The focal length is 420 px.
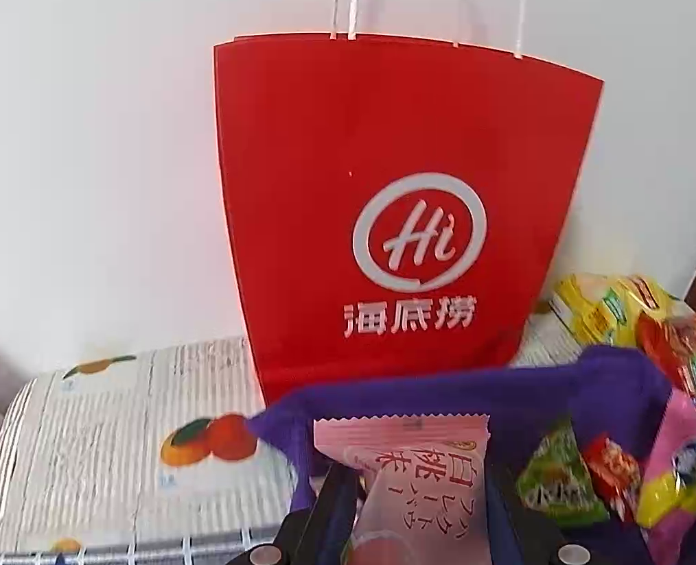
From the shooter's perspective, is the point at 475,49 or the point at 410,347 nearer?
the point at 475,49

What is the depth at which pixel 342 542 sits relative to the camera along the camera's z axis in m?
0.082

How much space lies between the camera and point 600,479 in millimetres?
244

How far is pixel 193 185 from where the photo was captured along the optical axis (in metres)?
0.330

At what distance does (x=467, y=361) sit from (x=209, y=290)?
24.2 centimetres

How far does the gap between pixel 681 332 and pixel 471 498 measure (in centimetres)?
37.8

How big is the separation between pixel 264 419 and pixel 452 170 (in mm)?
205

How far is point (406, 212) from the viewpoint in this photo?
24.4cm

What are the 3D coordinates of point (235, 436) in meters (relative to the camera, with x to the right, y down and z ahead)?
(-0.092, 0.118, 0.312)

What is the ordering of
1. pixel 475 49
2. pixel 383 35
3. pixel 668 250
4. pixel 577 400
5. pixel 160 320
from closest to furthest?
pixel 475 49 → pixel 383 35 → pixel 577 400 → pixel 160 320 → pixel 668 250

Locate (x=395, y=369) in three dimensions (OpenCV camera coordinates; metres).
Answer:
(0.036, 0.068, 0.323)

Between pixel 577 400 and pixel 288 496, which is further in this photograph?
pixel 577 400

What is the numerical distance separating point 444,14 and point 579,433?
14.57 inches

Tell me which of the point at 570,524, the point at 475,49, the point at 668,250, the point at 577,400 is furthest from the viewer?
the point at 668,250

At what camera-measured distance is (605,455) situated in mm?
261

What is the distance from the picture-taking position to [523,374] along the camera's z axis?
1.056 feet

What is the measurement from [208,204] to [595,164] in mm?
392

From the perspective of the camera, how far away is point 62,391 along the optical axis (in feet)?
1.130

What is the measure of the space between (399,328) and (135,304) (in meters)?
0.251

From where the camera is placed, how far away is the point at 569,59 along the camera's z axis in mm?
326

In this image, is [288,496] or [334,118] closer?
[334,118]

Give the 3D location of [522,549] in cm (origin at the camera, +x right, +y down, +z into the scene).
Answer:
(3.3, 5.1, 6.4)

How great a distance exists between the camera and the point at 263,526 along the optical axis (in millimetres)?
245
